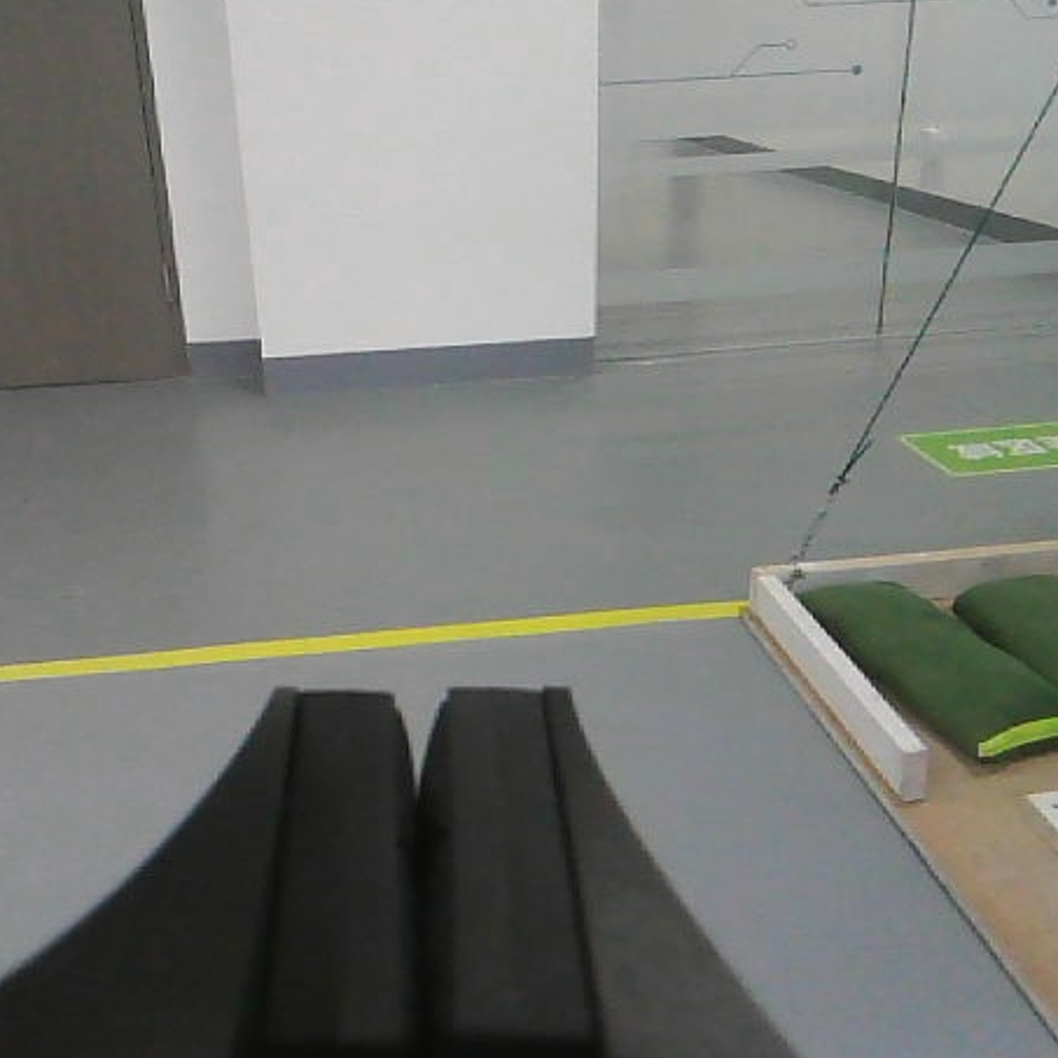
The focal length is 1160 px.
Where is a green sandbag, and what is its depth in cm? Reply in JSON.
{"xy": [991, 706], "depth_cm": 151.6}
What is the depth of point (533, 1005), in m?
0.084
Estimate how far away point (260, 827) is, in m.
0.102
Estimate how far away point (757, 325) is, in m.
3.380
